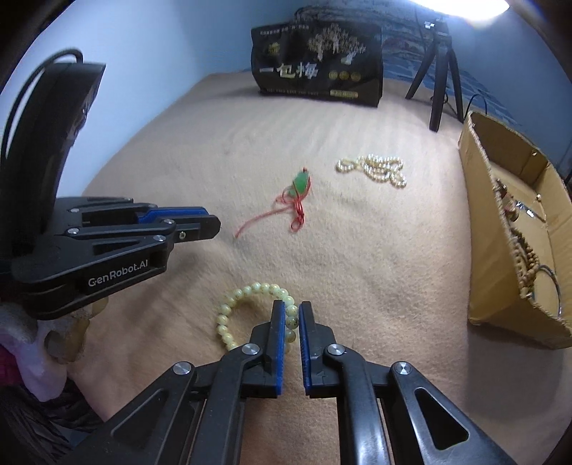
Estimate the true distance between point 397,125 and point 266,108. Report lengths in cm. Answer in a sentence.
Measured in 3D, the distance from point 397,125 to point 266,108 is 21.0 cm.
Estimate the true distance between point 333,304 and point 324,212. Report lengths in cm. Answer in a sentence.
Measured in 3D, the distance from point 333,304 to point 324,212 is 8.0 cm.
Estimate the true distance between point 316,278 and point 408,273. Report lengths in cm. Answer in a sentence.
Measured in 3D, the distance from point 316,278 to point 408,273 is 7.1 cm.
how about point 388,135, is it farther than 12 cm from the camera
yes
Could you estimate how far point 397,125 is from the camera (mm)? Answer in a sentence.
The depth of point 397,125 is 253 mm.
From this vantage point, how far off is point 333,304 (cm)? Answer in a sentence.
Along the camera's viewing axis, point 333,304 is 14.6 cm out.
